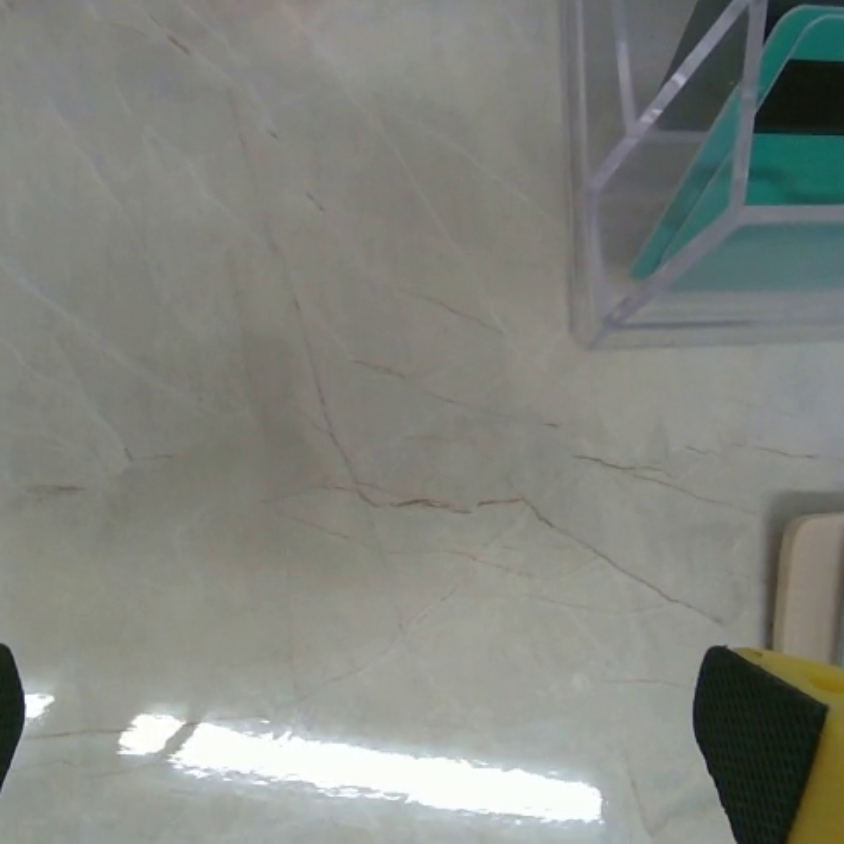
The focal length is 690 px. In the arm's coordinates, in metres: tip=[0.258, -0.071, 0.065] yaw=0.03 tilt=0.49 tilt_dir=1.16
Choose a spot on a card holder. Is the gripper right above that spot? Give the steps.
Card holder: pixel (751, 273)
Going straight down, the gripper lands at: (302, 592)
Offset right in the picture: about 0.085 m
Offset up in the picture: about 0.063 m
Picture right, in the arm's axes = (cos(yaw), sin(yaw)) = (cos(0.03), sin(0.03)) = (1.000, 0.030)
Picture up, in the arm's axes = (-sin(yaw), cos(yaw)) = (-0.030, 1.000)
Move = offset right * picture right + offset up * picture up = 0.085 * (1.000, 0.030) + 0.063 * (-0.030, 1.000) = (0.083, 0.066) m
New position = tip + move = (0.258, -0.071) + (0.083, 0.066) = (0.341, -0.005) m
Length of the move = sqrt(0.083^2 + 0.066^2) = 0.106 m
Lined up (within 0.02 m)? 0.106 >= 0.02, so no
